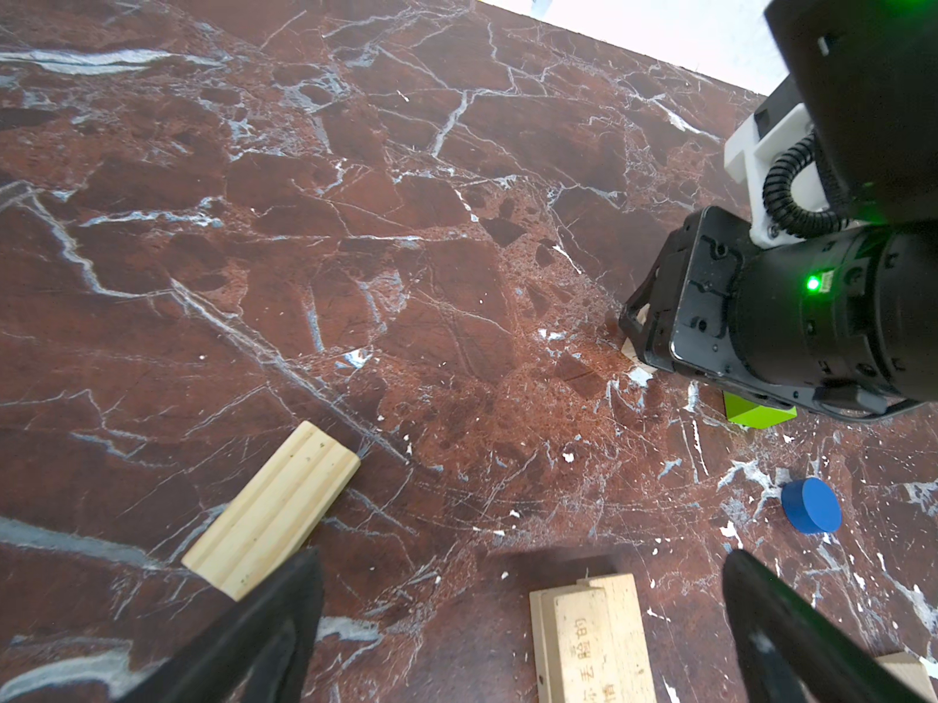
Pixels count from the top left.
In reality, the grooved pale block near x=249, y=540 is 3.1 centimetres wide.
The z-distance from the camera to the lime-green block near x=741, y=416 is 26.1 centimetres.
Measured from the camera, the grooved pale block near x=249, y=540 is 15.0 centimetres away.
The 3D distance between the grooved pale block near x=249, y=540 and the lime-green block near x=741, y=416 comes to 27.4 centimetres.
